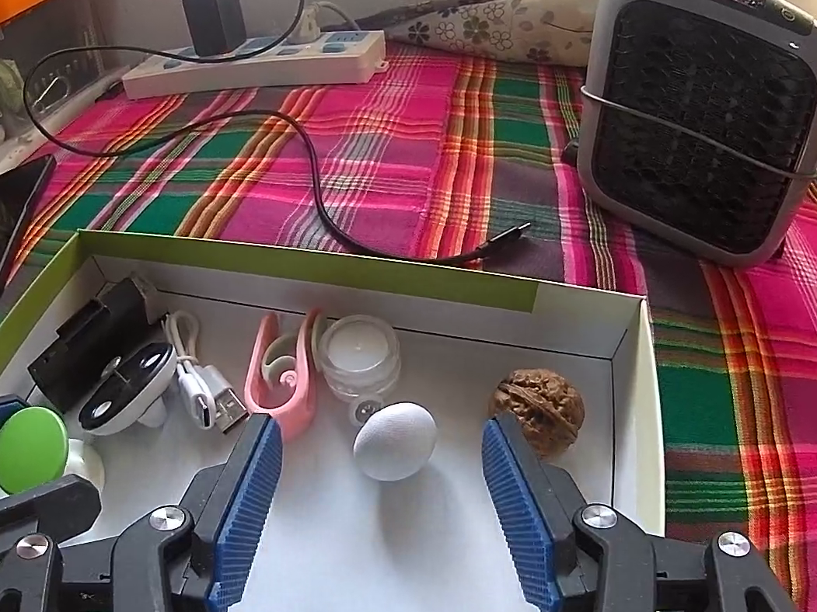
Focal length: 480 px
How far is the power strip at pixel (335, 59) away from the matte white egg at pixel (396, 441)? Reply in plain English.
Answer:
Looks like 0.32 m.
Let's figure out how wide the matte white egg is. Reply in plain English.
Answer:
Maybe 0.03 m.
